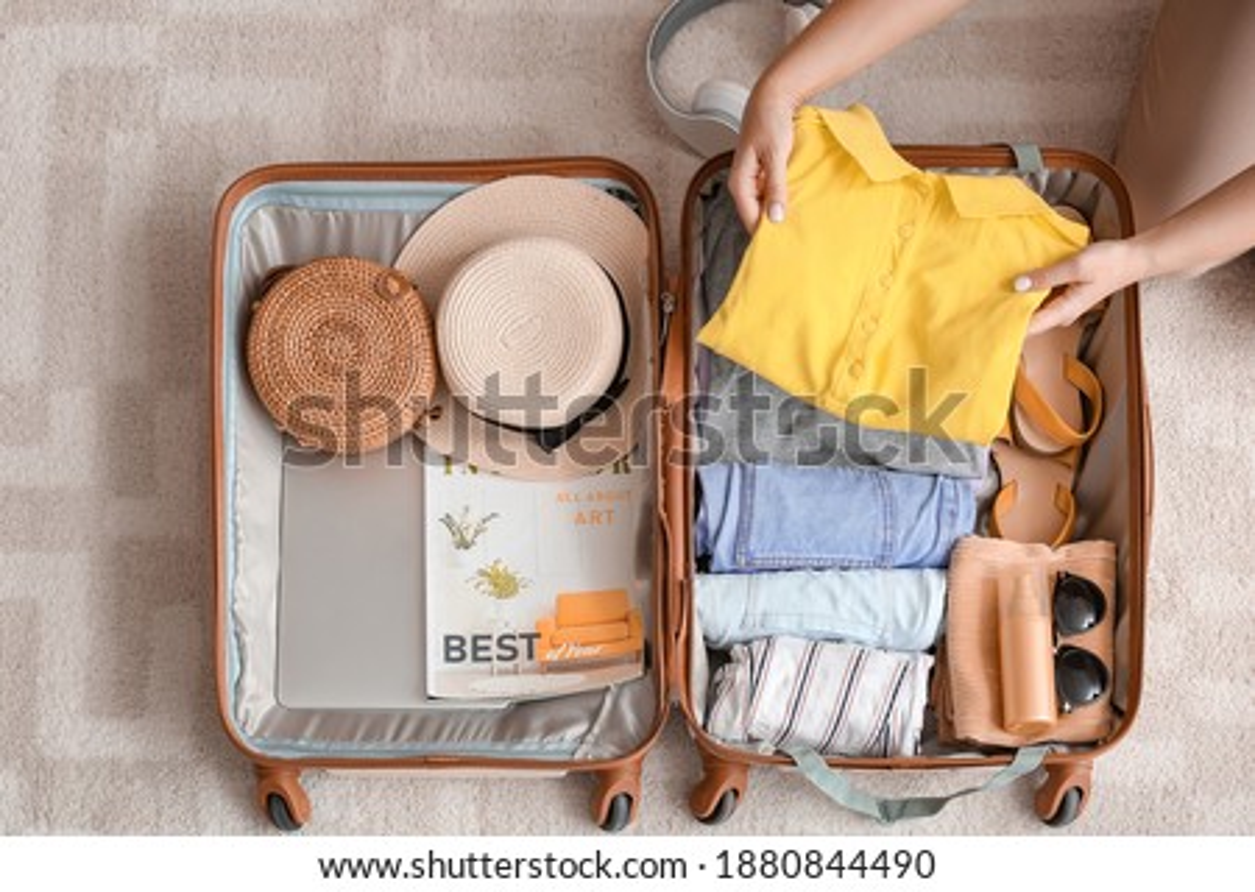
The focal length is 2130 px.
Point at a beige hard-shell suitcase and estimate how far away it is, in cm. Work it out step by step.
Position in the image: (673, 650)
Endpoints: (221, 508), (1150, 491)
Span in pixels = √((1150 - 221)² + (508 - 491)²) = 929 px
Physical span ≈ 84.9 cm
Distance = focal length · physical span / span in pixels = 2130 · 84.9 / 929 = 194.7 cm
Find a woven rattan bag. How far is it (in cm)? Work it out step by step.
Position in the image: (341, 355)
Endpoints: (299, 266), (386, 444)
Span in pixels = √((386 - 299)² + (444 - 266)²) = 198 px
Physical span ≈ 17.9 cm
Distance = focal length · physical span / span in pixels = 2130 · 17.9 / 198 = 192.6 cm
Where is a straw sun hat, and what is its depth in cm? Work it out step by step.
Position in the image: (534, 324)
Endpoints: (525, 177), (545, 478)
Span in pixels = √((545 - 525)² + (478 - 177)²) = 302 px
Physical span ≈ 27.4 cm
Distance = focal length · physical span / span in pixels = 2130 · 27.4 / 302 = 193.3 cm
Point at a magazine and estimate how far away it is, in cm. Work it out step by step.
Position in the image: (534, 581)
Endpoints: (428, 684), (648, 472)
Span in pixels = √((648 - 428)² + (684 - 472)²) = 306 px
Physical span ≈ 28.1 cm
Distance = focal length · physical span / span in pixels = 2130 · 28.1 / 306 = 195.6 cm
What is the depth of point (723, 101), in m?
2.068
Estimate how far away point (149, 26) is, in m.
2.170
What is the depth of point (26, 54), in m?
2.168
